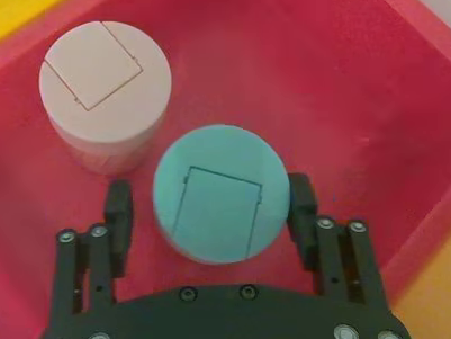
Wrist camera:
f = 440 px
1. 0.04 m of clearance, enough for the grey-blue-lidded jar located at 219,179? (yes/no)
No.
